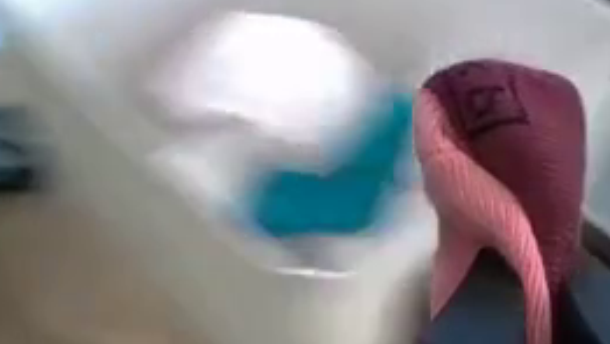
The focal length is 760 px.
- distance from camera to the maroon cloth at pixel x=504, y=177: 10 centimeters
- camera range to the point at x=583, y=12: 49 centimeters
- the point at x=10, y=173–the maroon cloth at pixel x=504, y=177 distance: 62 centimeters
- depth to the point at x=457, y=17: 59 centimeters
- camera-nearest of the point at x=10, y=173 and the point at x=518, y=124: The point at x=518, y=124
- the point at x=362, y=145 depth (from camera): 54 centimeters
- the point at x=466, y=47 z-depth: 59 centimeters
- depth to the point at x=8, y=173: 66 centimeters
